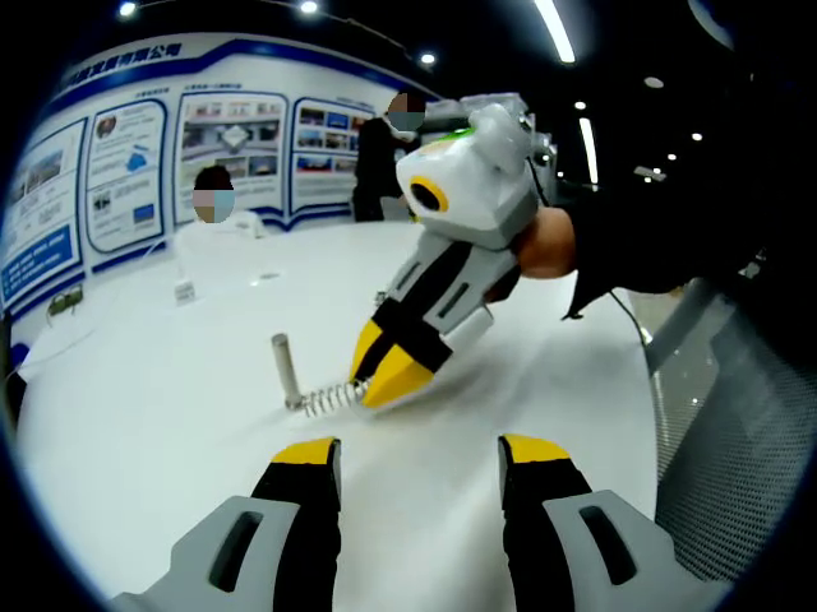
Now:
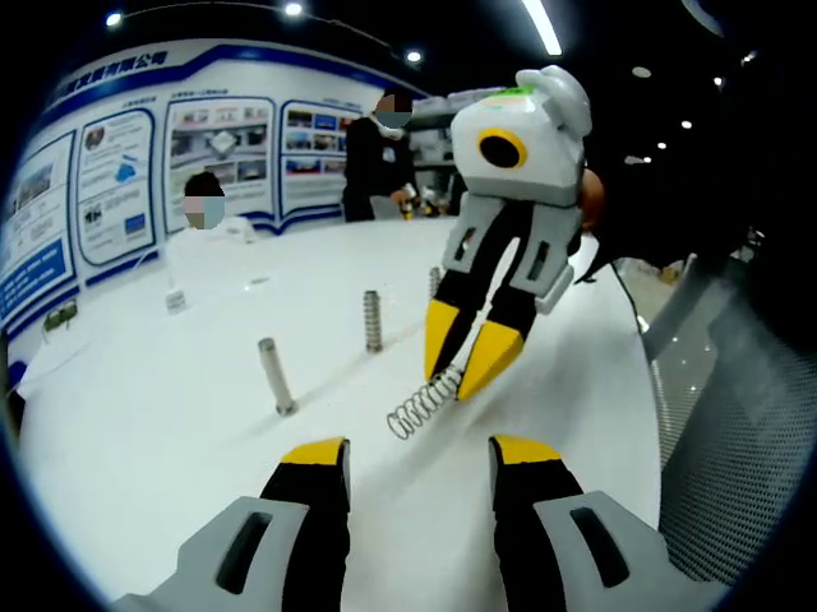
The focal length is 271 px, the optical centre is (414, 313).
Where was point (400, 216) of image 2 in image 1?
[408, 218]
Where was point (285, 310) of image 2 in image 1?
[294, 307]
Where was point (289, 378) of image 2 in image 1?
[298, 373]
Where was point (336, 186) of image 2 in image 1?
[346, 185]
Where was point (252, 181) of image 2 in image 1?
[262, 177]
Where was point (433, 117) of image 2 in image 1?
[445, 120]
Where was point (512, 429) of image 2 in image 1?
[513, 431]
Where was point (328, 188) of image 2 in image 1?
[339, 186]
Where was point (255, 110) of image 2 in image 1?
[268, 105]
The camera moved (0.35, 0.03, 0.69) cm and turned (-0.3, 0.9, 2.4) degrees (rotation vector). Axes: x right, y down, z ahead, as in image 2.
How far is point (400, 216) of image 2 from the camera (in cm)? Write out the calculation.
Same point in image 1: (408, 218)
Lens distortion: small
Corrected for the turn = (408, 218) rotated by (0.3, -0.9, -2.4) degrees = (400, 217)
Parallax in y = 217 − 216 = 1 px, too small to triangulate
Depth ≈ 140.6 cm
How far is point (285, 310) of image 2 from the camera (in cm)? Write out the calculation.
Same point in image 1: (294, 307)
Lens distortion: too large to triangulate
Depth ≈ 33.0 cm
